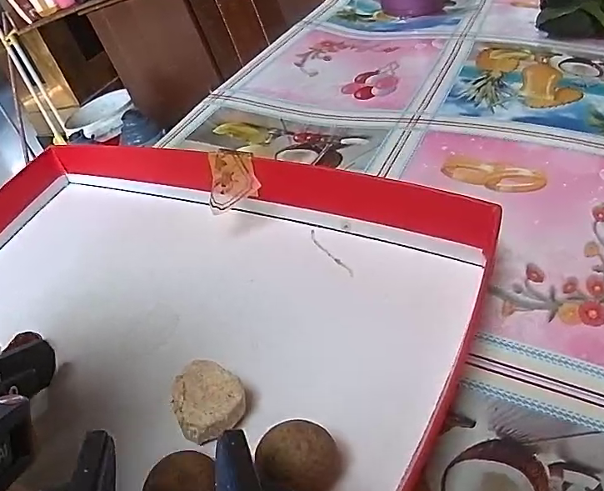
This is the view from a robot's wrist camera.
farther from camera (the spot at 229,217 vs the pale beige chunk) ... The spot at 229,217
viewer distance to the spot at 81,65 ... 1.879 m
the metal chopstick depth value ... Not visible
